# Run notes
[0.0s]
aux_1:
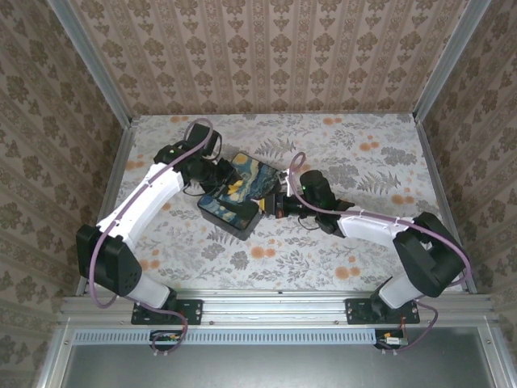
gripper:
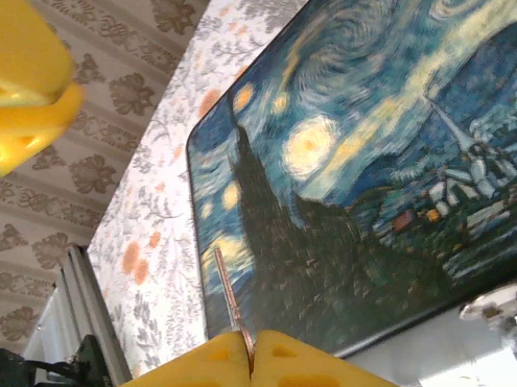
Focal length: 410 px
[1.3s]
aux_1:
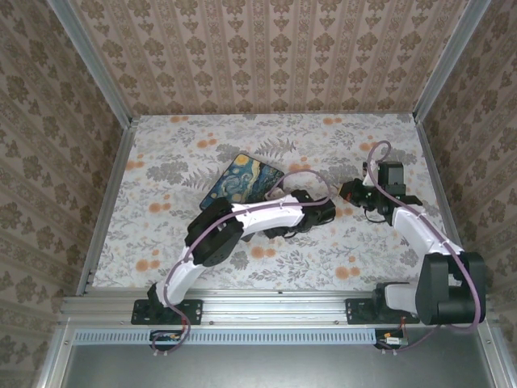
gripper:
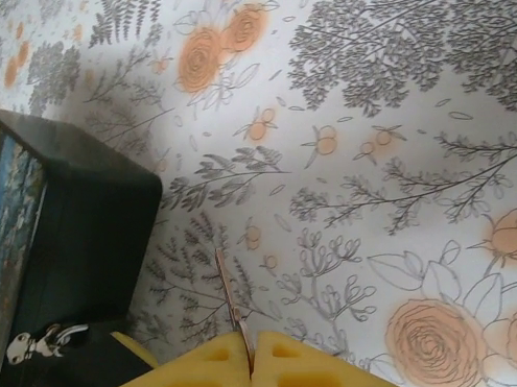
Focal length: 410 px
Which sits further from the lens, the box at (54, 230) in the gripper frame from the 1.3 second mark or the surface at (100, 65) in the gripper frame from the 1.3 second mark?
The surface at (100, 65) in the gripper frame from the 1.3 second mark, by depth.
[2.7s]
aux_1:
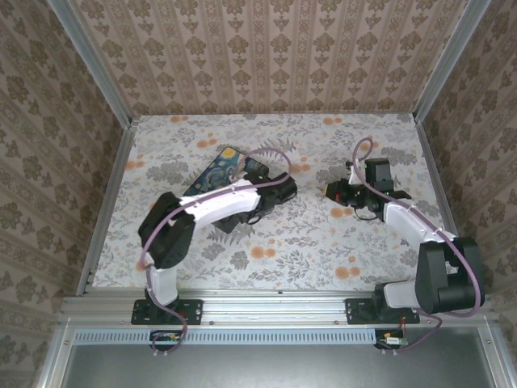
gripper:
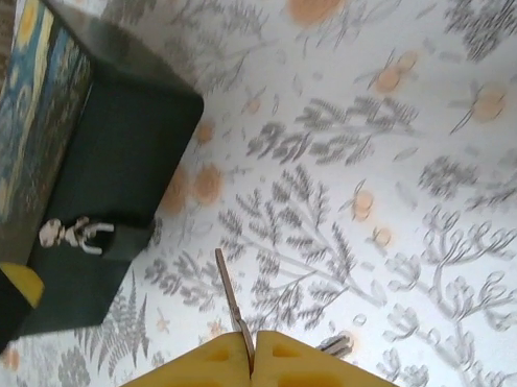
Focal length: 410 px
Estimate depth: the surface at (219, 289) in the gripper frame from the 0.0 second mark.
Roughly 19.6 centimeters from the viewpoint.
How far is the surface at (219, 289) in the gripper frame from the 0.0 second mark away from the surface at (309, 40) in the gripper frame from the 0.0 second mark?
Close to 13.4 centimeters.
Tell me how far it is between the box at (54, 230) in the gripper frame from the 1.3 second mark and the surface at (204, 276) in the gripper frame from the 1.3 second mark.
9.5 centimeters
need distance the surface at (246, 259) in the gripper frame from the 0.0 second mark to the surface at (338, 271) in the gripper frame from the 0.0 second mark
Estimated: 5.3 centimeters.
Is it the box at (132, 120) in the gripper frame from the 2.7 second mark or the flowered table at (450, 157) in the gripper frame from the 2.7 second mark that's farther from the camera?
The box, by depth.
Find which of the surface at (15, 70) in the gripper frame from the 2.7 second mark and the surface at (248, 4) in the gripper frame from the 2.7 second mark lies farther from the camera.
The surface at (15, 70) in the gripper frame from the 2.7 second mark lies farther out.
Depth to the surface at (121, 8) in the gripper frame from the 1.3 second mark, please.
Around 34.9 centimeters.
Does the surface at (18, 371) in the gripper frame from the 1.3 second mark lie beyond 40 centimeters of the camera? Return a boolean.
False
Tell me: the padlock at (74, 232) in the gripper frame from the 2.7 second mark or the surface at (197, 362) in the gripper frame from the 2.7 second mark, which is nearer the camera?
The surface at (197, 362) in the gripper frame from the 2.7 second mark is closer.
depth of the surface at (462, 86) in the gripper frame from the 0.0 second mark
Maybe 13.8 centimeters.
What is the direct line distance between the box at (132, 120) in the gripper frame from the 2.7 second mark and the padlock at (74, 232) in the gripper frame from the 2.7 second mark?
8.9 centimeters
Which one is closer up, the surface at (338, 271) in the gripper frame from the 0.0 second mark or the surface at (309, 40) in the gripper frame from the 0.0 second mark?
The surface at (338, 271) in the gripper frame from the 0.0 second mark.
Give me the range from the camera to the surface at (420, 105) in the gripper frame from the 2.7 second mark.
Its depth is about 18.8 centimeters.
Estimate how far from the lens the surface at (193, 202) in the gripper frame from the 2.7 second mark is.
It's 29.3 centimeters away.
